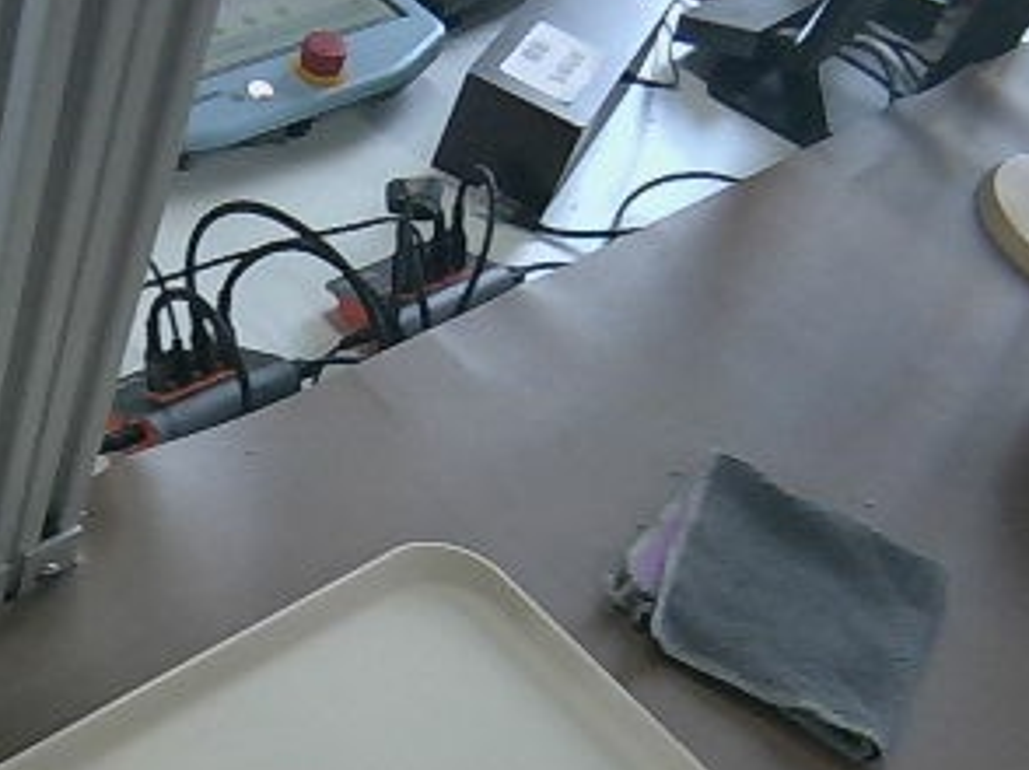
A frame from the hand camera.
- Once the photo is flipped top to bottom, which side of the frame holds the grey cloth near (768, 589), right or left?
- Right
- If you read the photo like a line of Hebrew text, does the grey cloth near (768, 589) come after or before the middle?
- Before
